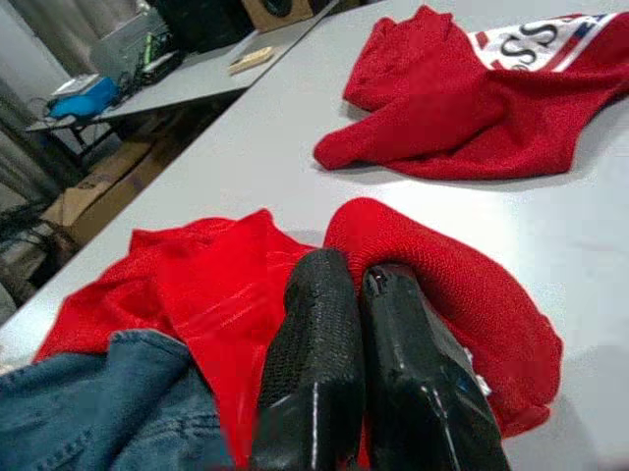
Q: Need to know the nearer one: the surface at x=396, y=253 or the surface at x=478, y=164. Answer in a sentence.
A: Comparing the surface at x=396, y=253 and the surface at x=478, y=164, the smaller distance from the camera belongs to the surface at x=396, y=253.
Q: How far away from the viewer does the surface at x=343, y=321 sit in mm? Answer in a sentence.
A: The range from the camera to the surface at x=343, y=321 is 66 millimeters.
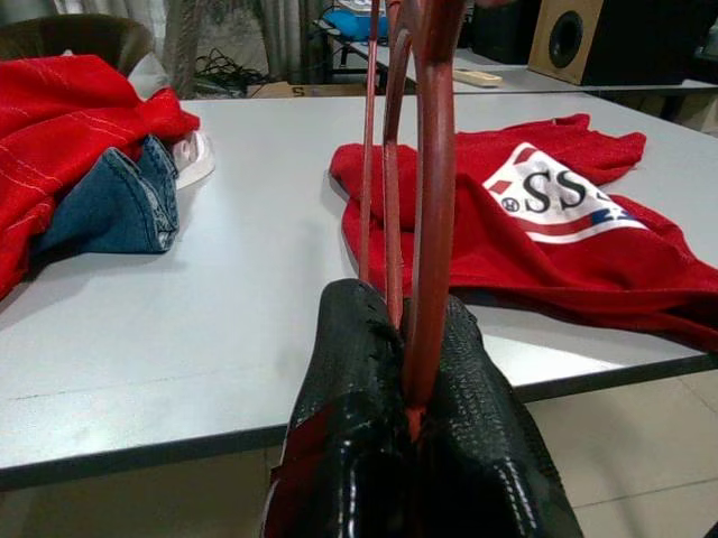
Q: Need to know the nearer one: the surface at x=350, y=343 or the surface at x=254, y=196. Answer in a sentence.
A: Comparing the surface at x=350, y=343 and the surface at x=254, y=196, the smaller distance from the camera belongs to the surface at x=350, y=343.
Q: How far away from the viewer does the surface at x=553, y=177 sit in mm? Answer in a sentence.
A: The range from the camera to the surface at x=553, y=177 is 349 millimeters.
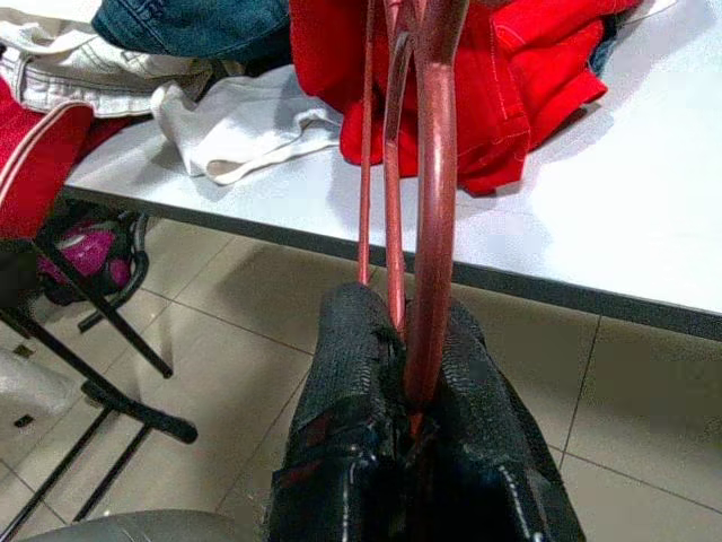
Q: Need to know the nearer one: the surface at x=113, y=199 or the surface at x=531, y=31. Answer in a sentence.
A: Comparing the surface at x=113, y=199 and the surface at x=531, y=31, the smaller distance from the camera belongs to the surface at x=531, y=31.
Q: How far away from the viewer does the surface at x=643, y=210 sit in mm? Answer in a sentence.
A: The range from the camera to the surface at x=643, y=210 is 210 millimeters.
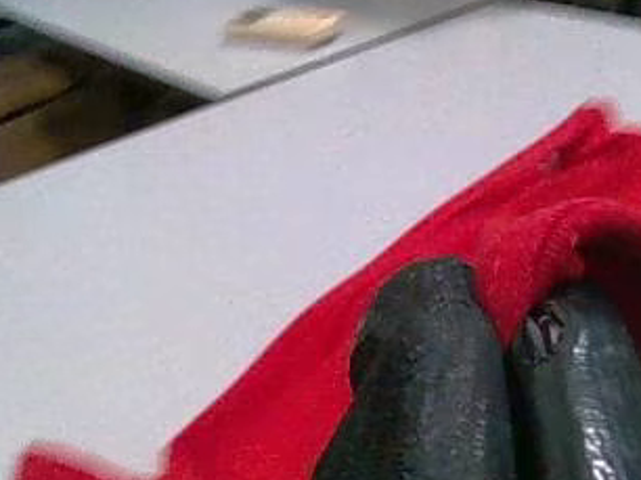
Q: Need to know the nearer one: the surface at x=493, y=315 or the surface at x=422, y=5. Answer in a sentence.
A: Comparing the surface at x=493, y=315 and the surface at x=422, y=5, the smaller distance from the camera belongs to the surface at x=493, y=315.
Q: How far away from the viewer does the surface at x=627, y=246 sit in mm? Answer in a sentence.
A: The range from the camera to the surface at x=627, y=246 is 79 millimeters.
